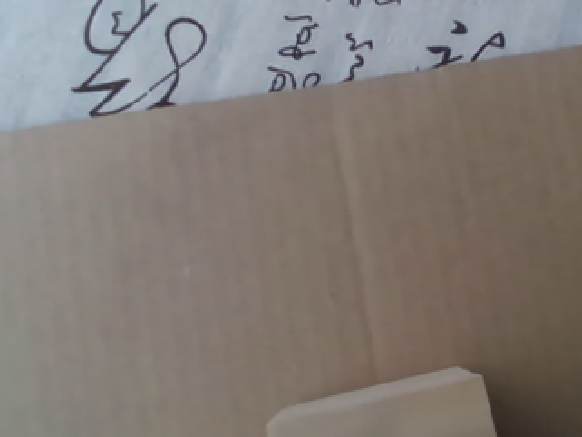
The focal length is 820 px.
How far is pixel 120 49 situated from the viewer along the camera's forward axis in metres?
0.31

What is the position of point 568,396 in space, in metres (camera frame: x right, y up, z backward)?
(0.095, -0.061, -0.272)

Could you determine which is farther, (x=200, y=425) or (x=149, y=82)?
(x=149, y=82)

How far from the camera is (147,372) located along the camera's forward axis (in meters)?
0.29

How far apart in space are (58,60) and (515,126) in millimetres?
167

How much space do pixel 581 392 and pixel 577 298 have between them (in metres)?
0.03

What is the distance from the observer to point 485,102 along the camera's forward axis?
291 mm

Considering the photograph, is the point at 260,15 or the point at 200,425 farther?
the point at 260,15

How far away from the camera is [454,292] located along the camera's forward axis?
0.924 feet

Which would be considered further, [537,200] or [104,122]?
[104,122]

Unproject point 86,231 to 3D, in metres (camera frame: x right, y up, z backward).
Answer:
(-0.070, -0.004, -0.299)

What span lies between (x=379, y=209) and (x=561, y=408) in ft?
0.31

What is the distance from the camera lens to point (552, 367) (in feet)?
0.90

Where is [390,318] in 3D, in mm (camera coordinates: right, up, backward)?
(34, -35, -283)

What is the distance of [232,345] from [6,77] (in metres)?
0.13

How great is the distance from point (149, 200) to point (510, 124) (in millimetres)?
131

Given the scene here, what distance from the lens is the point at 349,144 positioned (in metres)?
0.29

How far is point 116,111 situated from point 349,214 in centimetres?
9.2

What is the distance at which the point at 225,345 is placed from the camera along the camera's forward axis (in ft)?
0.94

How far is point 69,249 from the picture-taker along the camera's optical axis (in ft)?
0.98

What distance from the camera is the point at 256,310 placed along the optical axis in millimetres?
288
